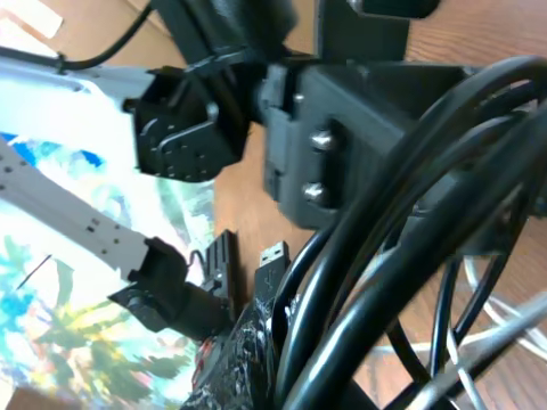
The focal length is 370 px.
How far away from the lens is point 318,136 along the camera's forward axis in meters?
0.135

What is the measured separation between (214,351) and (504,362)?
1.043ft

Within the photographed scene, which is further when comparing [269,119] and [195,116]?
[195,116]

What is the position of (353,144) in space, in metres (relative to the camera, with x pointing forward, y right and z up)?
(0.135, 0.029, 0.022)

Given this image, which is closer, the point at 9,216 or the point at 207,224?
the point at 9,216

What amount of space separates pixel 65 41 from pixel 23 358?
1023 mm

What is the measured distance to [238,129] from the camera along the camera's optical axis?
0.242m

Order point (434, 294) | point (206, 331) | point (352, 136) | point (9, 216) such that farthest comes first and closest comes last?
point (206, 331) > point (9, 216) > point (434, 294) > point (352, 136)

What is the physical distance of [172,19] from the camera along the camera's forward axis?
0.206m

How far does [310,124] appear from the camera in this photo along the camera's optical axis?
137 millimetres

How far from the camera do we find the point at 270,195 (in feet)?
0.571

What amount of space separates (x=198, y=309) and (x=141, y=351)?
97.9 centimetres

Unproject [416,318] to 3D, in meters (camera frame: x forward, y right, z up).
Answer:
(0.310, 0.120, -0.095)

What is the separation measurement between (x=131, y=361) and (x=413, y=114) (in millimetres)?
1394

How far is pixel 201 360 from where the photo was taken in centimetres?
45.9

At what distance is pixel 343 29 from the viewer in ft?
0.561

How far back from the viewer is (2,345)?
1.189 metres

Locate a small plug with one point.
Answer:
(271, 257)
